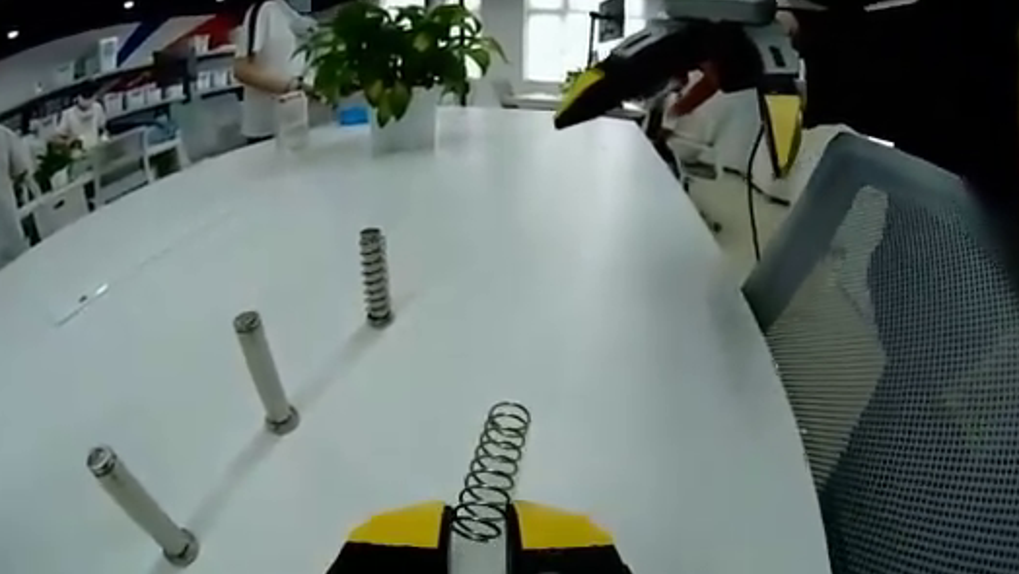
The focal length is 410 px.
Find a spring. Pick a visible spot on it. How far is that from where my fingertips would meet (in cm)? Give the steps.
Where the fingertips would meet: at (498, 507), depth ≈ 11.6 cm
Spring: at (492, 469), depth ≈ 15.9 cm
Ahead = object depth - fingertip depth = 15.9 - 11.6 = 4.3 cm
Right of the fingertips ≈ -0.1 cm
Down from the fingertips ≈ 0.4 cm
Total distance = sqrt(ahead^2 + right^2 + down^2) = sqrt(4.3^2 + (-0.1)^2 + 0.4^2) = 4.3 cm
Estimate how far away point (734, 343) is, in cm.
23.3
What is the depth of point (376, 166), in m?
0.65
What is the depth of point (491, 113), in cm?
147.9
